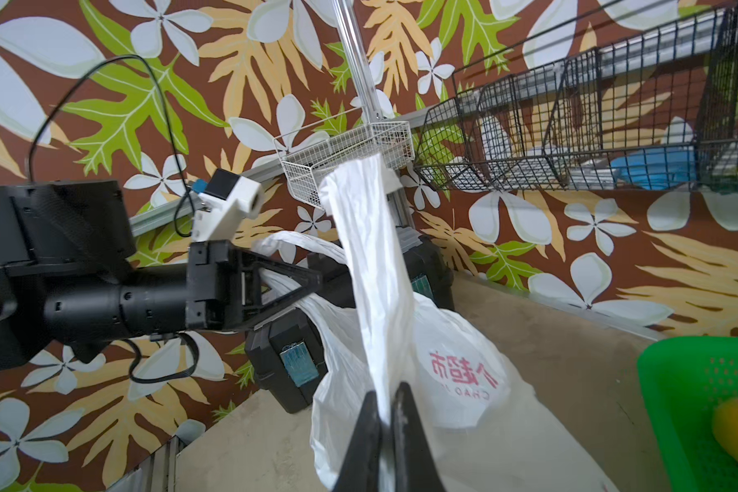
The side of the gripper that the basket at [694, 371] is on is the right.
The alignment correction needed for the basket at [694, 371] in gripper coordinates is 35.6 cm right and 17.0 cm down.
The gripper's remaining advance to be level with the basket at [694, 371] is 16.1 cm.
